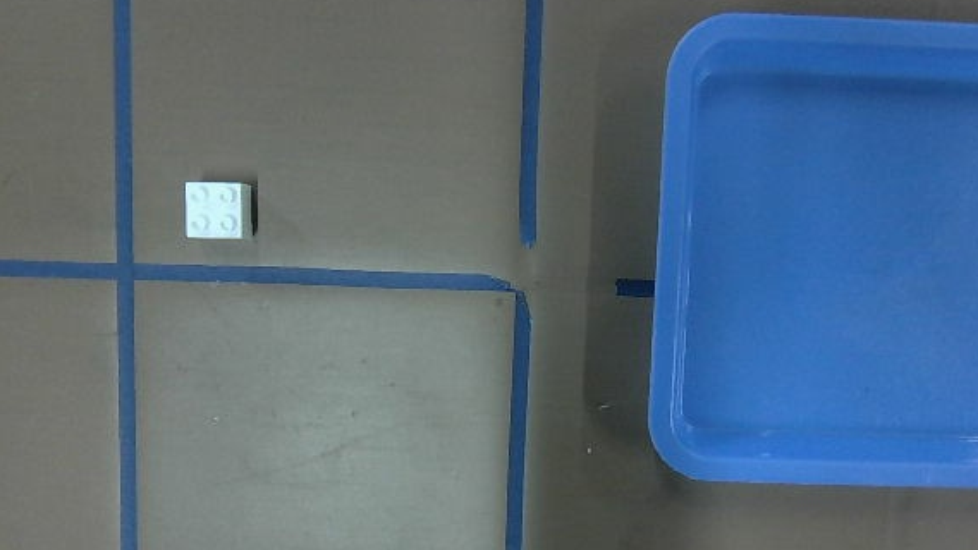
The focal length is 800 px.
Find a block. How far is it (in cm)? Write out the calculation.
Location: (215, 205)
Opposite edges: (186, 209), (250, 209)
Apparent size = 250 − 186 = 64 px
True size ≈ 3.6 cm
Distance from the camera = focal length × true size ÷ apparent size = 800 × 3.6 ÷ 64 = 45.0 cm
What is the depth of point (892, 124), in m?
0.474
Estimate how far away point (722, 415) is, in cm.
49.4
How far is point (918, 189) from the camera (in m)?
0.479
